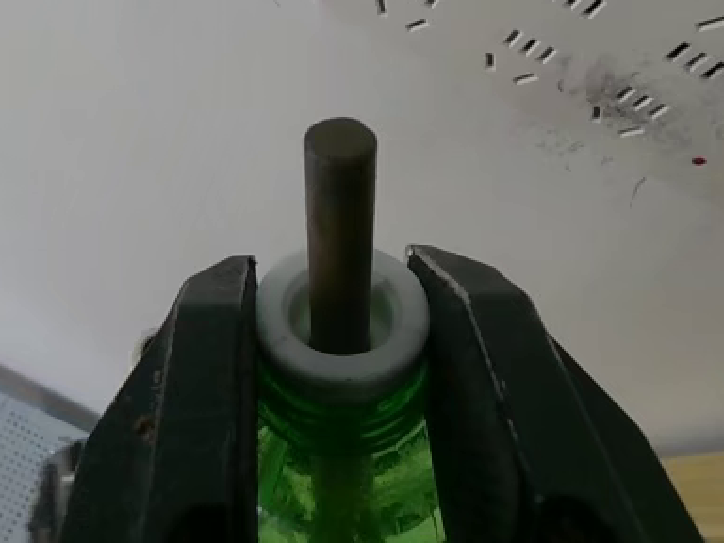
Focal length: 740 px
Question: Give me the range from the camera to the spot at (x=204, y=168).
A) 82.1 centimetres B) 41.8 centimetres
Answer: B)

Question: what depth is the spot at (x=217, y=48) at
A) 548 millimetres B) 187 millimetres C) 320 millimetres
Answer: C)

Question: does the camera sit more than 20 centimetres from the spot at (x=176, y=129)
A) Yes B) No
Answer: A)

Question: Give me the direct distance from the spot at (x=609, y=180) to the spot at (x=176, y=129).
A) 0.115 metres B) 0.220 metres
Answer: B)

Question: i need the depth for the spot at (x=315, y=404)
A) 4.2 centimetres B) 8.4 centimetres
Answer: B)

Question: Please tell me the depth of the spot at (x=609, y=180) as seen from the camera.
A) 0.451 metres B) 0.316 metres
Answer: B)

